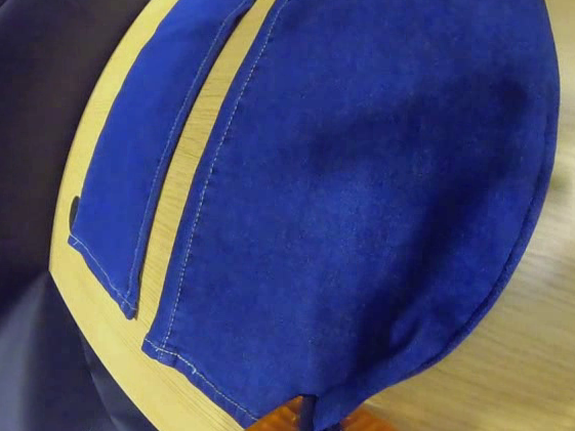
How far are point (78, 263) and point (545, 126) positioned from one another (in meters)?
0.501

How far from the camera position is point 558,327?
80 millimetres

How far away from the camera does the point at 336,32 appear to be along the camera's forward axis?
0.154m

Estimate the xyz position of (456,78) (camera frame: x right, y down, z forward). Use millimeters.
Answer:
(67, -67, 112)

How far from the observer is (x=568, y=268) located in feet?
0.270

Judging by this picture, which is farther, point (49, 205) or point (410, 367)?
point (49, 205)

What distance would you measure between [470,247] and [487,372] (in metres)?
0.056

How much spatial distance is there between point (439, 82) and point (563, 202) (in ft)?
0.242

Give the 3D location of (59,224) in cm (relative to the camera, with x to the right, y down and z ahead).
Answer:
(-40.9, 0.4, 48.7)

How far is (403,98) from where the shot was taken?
0.416 feet

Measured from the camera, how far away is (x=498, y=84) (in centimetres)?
10.1

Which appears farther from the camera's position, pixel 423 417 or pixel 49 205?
pixel 49 205

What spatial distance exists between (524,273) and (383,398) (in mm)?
84

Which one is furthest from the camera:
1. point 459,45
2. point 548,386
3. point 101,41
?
point 101,41

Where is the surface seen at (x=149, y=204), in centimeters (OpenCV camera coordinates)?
(-11.4, -1.3, 25.4)

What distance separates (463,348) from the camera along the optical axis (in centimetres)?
10.1

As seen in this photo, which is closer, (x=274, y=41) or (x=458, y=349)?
(x=458, y=349)

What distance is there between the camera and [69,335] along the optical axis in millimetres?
536

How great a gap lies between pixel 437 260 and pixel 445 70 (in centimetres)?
9.1

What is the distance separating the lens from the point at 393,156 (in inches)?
5.03

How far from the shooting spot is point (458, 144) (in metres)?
0.111

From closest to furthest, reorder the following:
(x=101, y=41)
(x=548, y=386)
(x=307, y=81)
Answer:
(x=548, y=386) → (x=307, y=81) → (x=101, y=41)

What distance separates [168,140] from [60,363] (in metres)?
0.600
